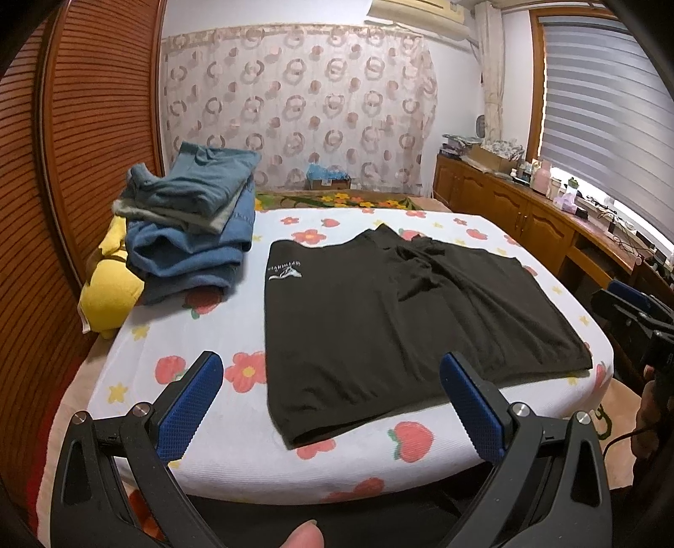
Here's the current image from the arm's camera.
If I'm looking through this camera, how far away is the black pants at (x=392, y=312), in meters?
0.251 meters

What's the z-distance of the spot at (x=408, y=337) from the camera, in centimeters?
22.9 centimeters

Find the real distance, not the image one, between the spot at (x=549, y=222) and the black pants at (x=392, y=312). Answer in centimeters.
136.8 centimeters

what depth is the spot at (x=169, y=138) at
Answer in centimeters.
152.4 centimeters

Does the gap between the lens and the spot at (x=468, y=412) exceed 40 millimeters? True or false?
true

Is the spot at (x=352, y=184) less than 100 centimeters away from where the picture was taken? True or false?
false

